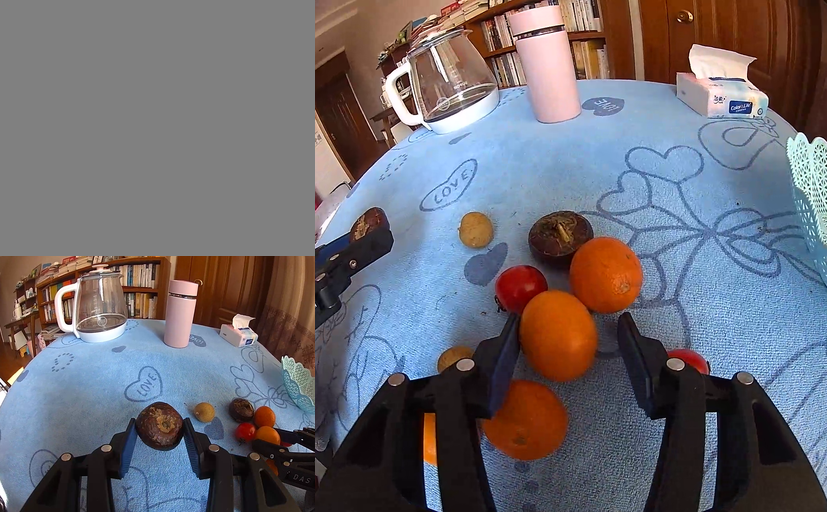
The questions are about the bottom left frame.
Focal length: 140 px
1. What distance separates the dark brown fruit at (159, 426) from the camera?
10.5 centimeters
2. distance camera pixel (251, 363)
31.2 centimeters
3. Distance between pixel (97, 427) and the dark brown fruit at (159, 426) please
9.8 centimeters
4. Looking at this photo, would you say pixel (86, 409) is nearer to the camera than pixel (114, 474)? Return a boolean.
false
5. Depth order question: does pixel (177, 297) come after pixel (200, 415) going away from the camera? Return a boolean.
true
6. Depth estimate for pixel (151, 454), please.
14.3 centimeters
